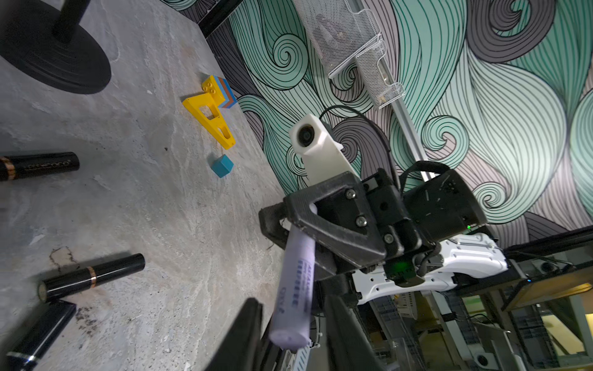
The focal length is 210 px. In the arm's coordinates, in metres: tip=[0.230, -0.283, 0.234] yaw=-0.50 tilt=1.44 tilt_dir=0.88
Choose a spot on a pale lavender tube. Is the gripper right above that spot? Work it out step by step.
Pale lavender tube: pixel (296, 276)
Spot straight below the gripper: (292, 306)
Offset right in the image ≈ -0.007 m
Offset up in the image ≈ 0.009 m
Image right, in the arm's axes = (cos(yaw), sin(yaw)) = (cos(-0.50), sin(-0.50)) = (0.878, -0.479)
Image up, in the arm's axes = (-sin(yaw), cos(yaw)) = (0.479, 0.878)
Move = offset right * image right + offset up * image up = -0.007 * (0.878, -0.479) + 0.009 * (0.479, 0.878) = (-0.002, 0.011) m
Target = tip + move = (0.230, -0.283) + (-0.002, 0.011) = (0.228, -0.272) m
Length of the move = sqrt((-0.002)^2 + 0.011^2) = 0.011 m
Lined up (within 0.02 m)? 0.011 < 0.02, so yes
